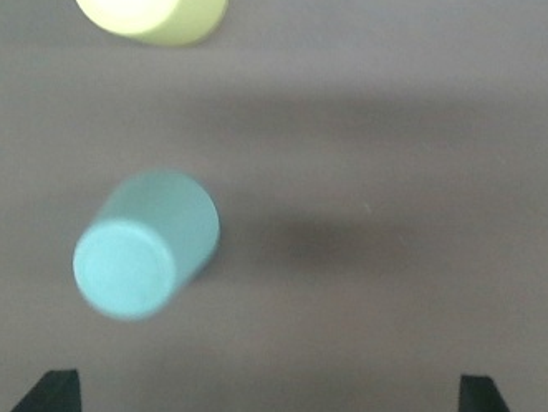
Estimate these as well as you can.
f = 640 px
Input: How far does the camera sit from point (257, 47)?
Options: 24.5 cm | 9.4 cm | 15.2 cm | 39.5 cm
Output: 39.5 cm
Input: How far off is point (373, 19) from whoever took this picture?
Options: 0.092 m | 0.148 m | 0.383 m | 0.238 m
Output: 0.383 m
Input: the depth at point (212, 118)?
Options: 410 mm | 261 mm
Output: 410 mm
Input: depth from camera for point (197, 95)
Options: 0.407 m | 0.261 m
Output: 0.407 m
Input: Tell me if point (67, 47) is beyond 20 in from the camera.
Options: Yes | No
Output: No
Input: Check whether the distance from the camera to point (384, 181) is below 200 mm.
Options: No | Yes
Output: No
